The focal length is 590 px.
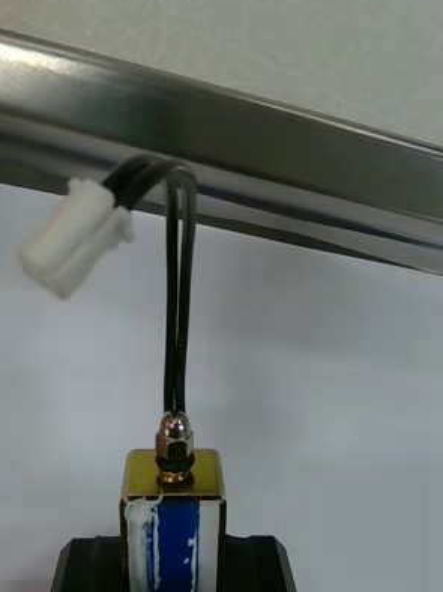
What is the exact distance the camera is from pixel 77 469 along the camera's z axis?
0.451 feet

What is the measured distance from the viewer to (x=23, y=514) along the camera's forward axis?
0.138m

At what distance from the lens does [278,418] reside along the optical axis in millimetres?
144

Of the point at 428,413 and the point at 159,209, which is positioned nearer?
the point at 159,209

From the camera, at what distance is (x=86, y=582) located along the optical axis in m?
0.090

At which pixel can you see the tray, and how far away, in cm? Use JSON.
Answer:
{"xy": [281, 134], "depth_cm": 9.5}

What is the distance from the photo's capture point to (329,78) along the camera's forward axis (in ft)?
0.410

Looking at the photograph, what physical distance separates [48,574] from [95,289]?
2.93 inches

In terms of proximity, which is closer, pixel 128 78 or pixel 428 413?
pixel 128 78

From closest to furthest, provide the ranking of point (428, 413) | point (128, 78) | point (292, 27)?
point (128, 78) < point (292, 27) < point (428, 413)

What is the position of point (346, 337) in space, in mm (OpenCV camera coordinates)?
(29, 10, 141)

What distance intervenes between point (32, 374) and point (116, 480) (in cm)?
3.3

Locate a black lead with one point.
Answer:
[179,292]

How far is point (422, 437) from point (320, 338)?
0.040 meters

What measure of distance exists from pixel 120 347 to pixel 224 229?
0.114 ft

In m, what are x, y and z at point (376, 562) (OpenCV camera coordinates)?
(0.041, 0.071, 0.162)

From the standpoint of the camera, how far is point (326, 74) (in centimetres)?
12.4

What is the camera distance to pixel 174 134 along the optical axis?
0.303ft

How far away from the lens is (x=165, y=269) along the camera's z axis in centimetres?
12.7

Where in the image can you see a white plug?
(74,236)
